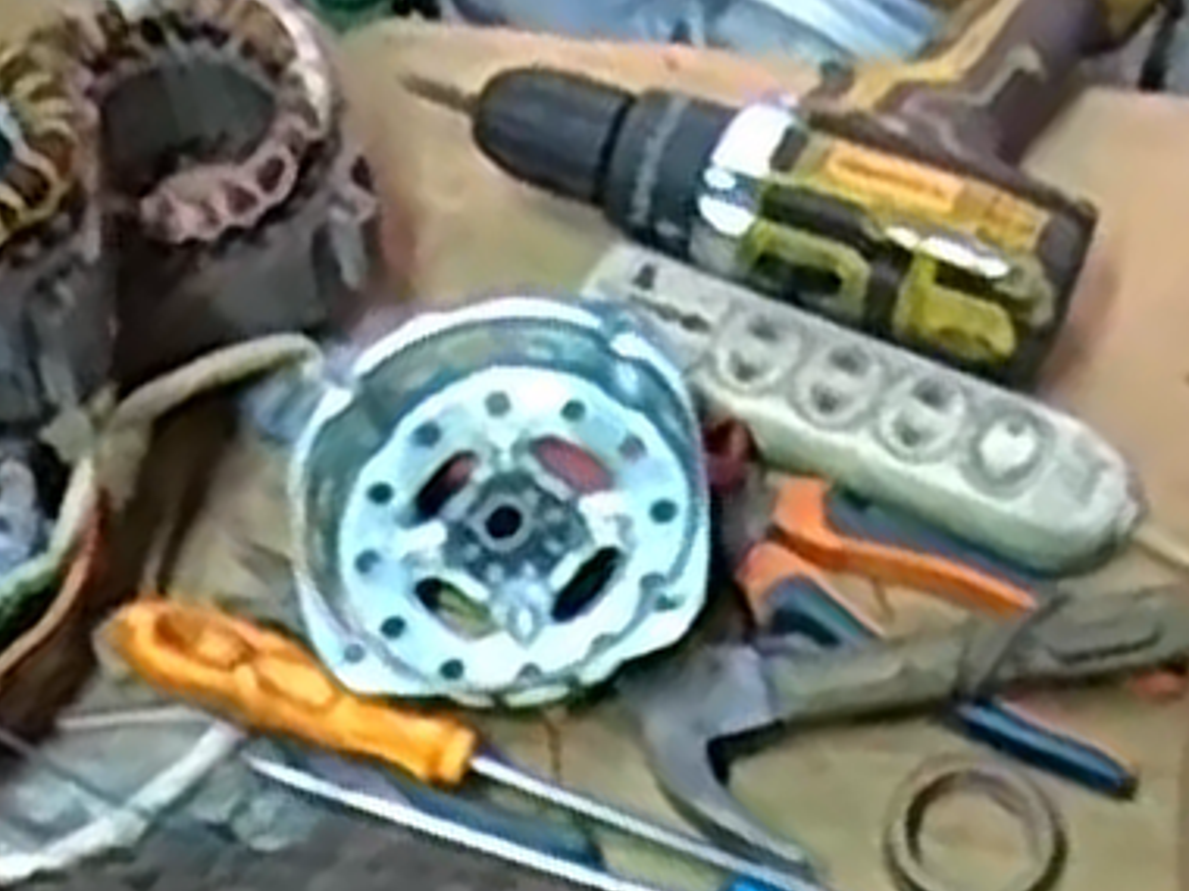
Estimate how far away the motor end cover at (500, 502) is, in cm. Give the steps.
Edge pixels: (287, 502), (711, 502)
Real size: about 12.4 cm
Size in the image = 711 - 287 = 424 px
Focal length: about 2390 px
Distance = focal length * real size / size in the image = 2390 * 12.4 / 424 = 69.9 cm
